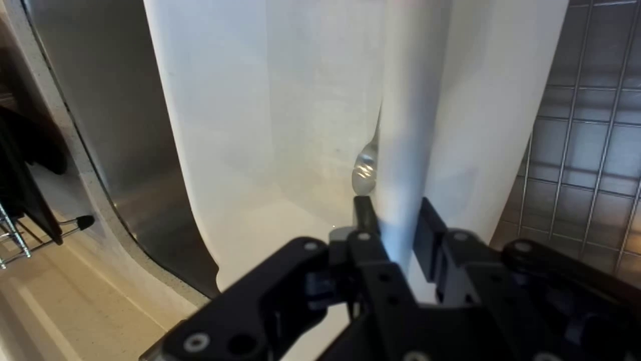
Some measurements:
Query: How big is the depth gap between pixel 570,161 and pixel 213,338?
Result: Around 9.2 inches
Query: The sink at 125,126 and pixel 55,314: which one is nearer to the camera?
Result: The sink at 125,126
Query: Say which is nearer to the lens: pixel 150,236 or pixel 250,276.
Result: Pixel 250,276
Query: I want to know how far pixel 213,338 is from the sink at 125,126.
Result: Around 21.3 inches
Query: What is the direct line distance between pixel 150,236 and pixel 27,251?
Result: Around 5.8 inches
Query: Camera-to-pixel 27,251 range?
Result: Around 19.1 inches
